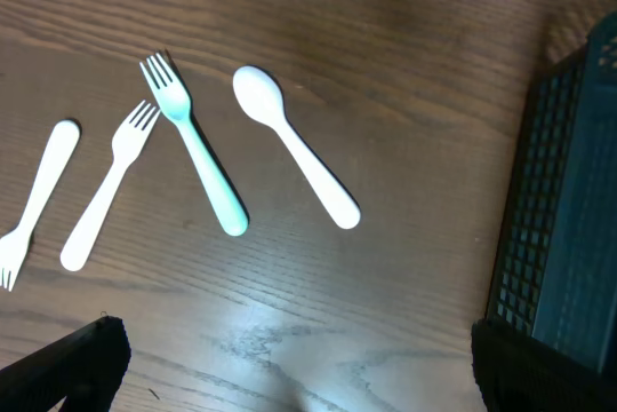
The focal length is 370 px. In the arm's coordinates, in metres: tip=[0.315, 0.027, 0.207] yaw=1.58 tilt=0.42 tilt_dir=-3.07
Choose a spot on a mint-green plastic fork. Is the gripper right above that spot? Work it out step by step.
Mint-green plastic fork: at (163, 81)
Where the gripper would land: (301, 236)
Gap right in the picture ≈ -0.116 m
Gap up in the picture ≈ 0.128 m
Picture right, in the arm's axes = (cos(yaw), sin(yaw)) = (cos(1.58), sin(1.58)) = (-0.009, 1.000)
Picture up, in the arm's axes = (-sin(yaw), cos(yaw)) = (-1.000, -0.009)
Move = gap right · picture right + gap up · picture up = -0.116 · (-0.009, 1.000) + 0.128 · (-1.000, -0.009) = (-0.127, -0.117) m
Goal = tip + move = (0.315, 0.027) + (-0.127, -0.117) = (0.188, -0.090) m
Length of the move = √((-0.127)² + (-0.117)²) = 0.173 m
Lined up (within 0.02 m)? 0.173 ≥ 0.02, so no
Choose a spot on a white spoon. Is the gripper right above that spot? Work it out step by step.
White spoon: at (258, 92)
Where the gripper would land: (301, 236)
Gap right in the picture ≈ -0.036 m
Gap up in the picture ≈ 0.118 m
Picture right, in the arm's axes = (cos(yaw), sin(yaw)) = (cos(1.58), sin(1.58)) = (-0.009, 1.000)
Picture up, in the arm's axes = (-sin(yaw), cos(yaw)) = (-1.000, -0.009)
Move = gap right · picture right + gap up · picture up = -0.036 · (-0.009, 1.000) + 0.118 · (-1.000, -0.009) = (-0.118, -0.037) m
Goal = tip + move = (0.315, 0.027) + (-0.118, -0.037) = (0.197, -0.010) m
Length of the move = √((-0.118)² + (-0.037)²) = 0.124 m
Lined up (within 0.02 m)? 0.124 ≥ 0.02, so no
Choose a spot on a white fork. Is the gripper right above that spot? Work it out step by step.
White fork: at (134, 131)
Where the gripper would land: (301, 236)
Gap right in the picture ≈ -0.141 m
Gap up in the picture ≈ 0.087 m
Picture right, in the arm's axes = (cos(yaw), sin(yaw)) = (cos(1.58), sin(1.58)) = (-0.009, 1.000)
Picture up, in the arm's axes = (-sin(yaw), cos(yaw)) = (-1.000, -0.009)
Move = gap right · picture right + gap up · picture up = -0.141 · (-0.009, 1.000) + 0.087 · (-1.000, -0.009) = (-0.086, -0.142) m
Goal = tip + move = (0.315, 0.027) + (-0.086, -0.142) = (0.229, -0.115) m
Length of the move = √((-0.086)² + (-0.142)²) = 0.166 m
Lined up (within 0.02 m)? 0.166 ≥ 0.02, so no
